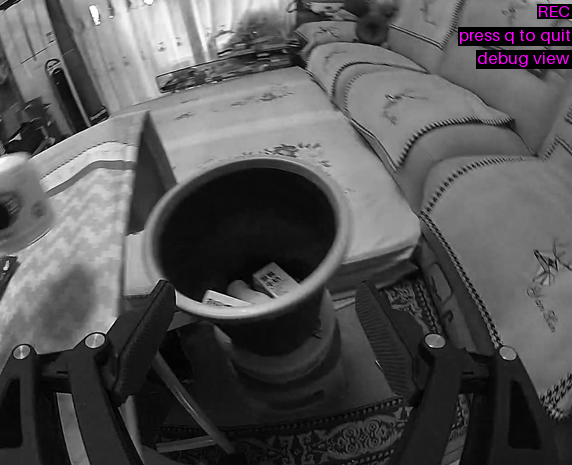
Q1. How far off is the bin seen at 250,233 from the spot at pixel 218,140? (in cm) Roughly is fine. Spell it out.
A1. one hundred eight centimetres

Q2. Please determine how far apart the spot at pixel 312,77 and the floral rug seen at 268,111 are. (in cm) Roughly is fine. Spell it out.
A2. sixty centimetres

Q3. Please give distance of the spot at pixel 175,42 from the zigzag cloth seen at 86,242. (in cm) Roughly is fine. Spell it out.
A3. two hundred seventy-seven centimetres

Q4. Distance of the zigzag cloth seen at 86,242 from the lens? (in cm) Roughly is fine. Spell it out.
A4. twenty-three centimetres

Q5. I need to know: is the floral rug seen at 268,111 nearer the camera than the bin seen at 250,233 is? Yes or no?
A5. no

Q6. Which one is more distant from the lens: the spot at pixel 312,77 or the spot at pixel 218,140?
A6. the spot at pixel 312,77

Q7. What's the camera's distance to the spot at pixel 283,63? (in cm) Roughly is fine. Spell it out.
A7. two hundred five centimetres

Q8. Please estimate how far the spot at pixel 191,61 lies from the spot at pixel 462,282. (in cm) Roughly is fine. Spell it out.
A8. two hundred eighty-two centimetres

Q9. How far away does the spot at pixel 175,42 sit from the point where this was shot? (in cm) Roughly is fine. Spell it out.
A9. two hundred ten centimetres

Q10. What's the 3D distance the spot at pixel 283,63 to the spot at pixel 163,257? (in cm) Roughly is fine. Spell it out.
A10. two hundred twenty-seven centimetres

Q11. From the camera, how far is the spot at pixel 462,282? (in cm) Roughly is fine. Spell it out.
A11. fifty-eight centimetres

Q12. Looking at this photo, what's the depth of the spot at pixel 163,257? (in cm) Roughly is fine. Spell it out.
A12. thirty centimetres

